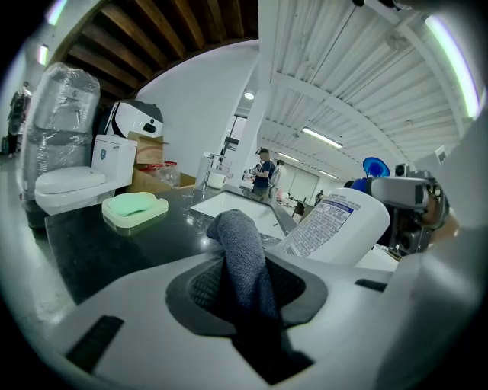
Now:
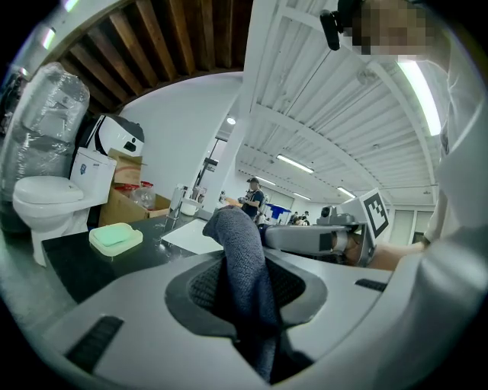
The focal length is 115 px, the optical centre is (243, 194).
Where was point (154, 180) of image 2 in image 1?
[177, 159]
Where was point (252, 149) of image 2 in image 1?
[274, 123]
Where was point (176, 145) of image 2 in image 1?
[196, 121]
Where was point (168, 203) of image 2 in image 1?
[193, 180]
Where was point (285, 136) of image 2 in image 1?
[310, 107]
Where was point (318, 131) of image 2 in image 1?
[346, 101]
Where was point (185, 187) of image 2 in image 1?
[212, 156]
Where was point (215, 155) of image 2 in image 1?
[235, 134]
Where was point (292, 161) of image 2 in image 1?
[319, 135]
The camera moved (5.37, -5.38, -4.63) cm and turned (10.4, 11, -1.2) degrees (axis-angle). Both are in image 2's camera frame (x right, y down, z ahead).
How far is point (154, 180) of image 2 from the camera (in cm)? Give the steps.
In image 1: (177, 159)
Lens distortion: too large to triangulate
Depth ≈ 111.3 cm
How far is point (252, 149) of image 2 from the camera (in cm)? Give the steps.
In image 1: (274, 123)
Lens distortion: too large to triangulate
Depth ≈ 378.5 cm
